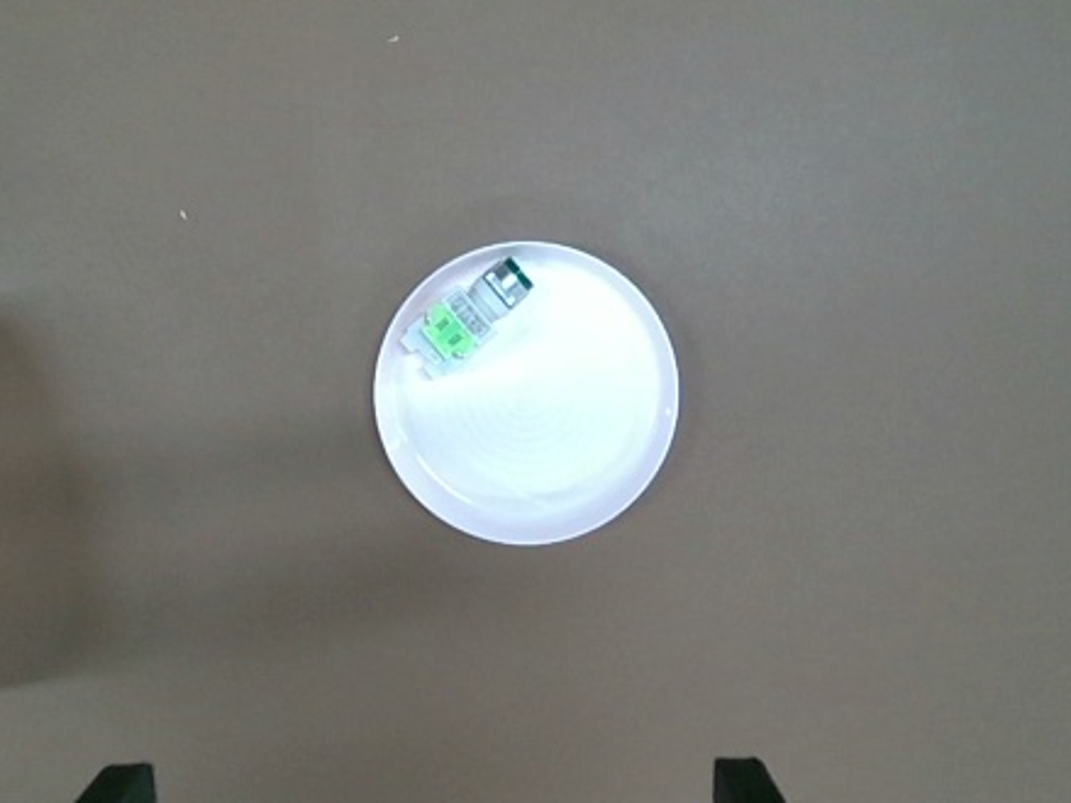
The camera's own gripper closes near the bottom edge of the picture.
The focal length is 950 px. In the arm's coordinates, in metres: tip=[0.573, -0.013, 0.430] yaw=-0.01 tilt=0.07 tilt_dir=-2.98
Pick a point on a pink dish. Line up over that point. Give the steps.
Pink dish: at (555, 457)
Spot straight below the gripper: (521, 443)
Error right in the picture ~ 0.020 m
Error up in the picture ~ -0.009 m
Picture right, in the arm's axes = (cos(yaw), sin(yaw)) = (cos(-0.01), sin(-0.01)) = (1.000, -0.010)
Picture up, in the arm's axes = (-sin(yaw), cos(yaw)) = (0.010, 1.000)
Move = error right * picture right + error up * picture up = 0.020 * (1.000, -0.010) + (-0.009) * (0.010, 1.000) = (0.020, -0.009) m
New position = tip + move = (0.573, -0.013) + (0.020, -0.009) = (0.593, -0.022) m
Distance to move = sqrt(0.020**2 + (-0.009)**2) = 0.022 m
Lined up before the move (within 0.02 m)? 0.022 >= 0.02, so no
